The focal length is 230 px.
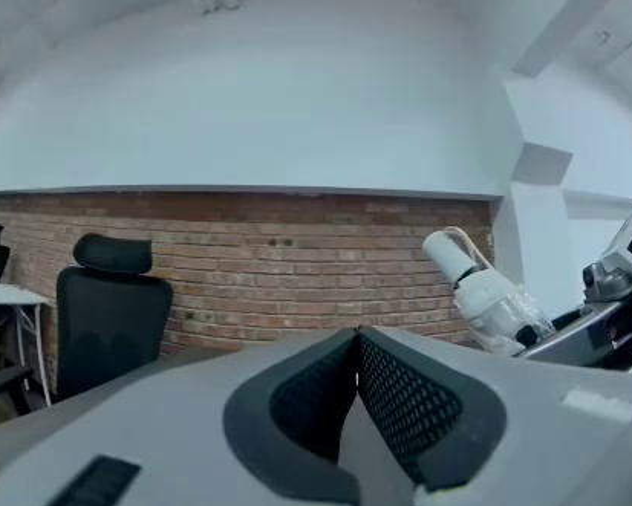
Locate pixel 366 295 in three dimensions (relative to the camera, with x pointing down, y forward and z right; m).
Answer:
(0.201, 1.053, 0.226)

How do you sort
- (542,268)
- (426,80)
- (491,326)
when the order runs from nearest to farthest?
1. (491,326)
2. (542,268)
3. (426,80)

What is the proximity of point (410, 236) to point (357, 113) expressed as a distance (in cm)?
66.2

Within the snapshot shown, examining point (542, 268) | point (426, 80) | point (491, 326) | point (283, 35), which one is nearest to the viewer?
point (491, 326)

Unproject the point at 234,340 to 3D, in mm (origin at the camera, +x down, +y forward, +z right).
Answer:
(404, 1067, -375)

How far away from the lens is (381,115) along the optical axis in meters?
0.965

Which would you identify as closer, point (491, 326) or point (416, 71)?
point (491, 326)

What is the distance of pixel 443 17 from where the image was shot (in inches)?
39.74

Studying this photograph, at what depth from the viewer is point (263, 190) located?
102.3 centimetres

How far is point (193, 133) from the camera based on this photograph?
1018 millimetres

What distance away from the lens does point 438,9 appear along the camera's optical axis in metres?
1.019

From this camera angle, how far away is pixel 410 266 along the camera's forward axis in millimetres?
1051

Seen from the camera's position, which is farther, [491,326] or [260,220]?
[260,220]

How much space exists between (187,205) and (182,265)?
29.7 cm

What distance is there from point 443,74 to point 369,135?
0.690 meters

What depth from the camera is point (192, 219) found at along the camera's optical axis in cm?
112.3

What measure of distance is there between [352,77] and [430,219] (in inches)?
34.23

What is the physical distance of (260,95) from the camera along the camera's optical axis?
39.87 inches

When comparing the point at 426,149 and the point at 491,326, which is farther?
the point at 426,149

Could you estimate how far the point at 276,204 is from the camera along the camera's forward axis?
110.5cm

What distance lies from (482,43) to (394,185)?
129.9 centimetres

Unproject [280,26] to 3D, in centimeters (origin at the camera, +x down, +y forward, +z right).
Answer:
(-139.3, 105.4, -29.2)

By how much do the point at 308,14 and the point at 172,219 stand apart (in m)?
1.529
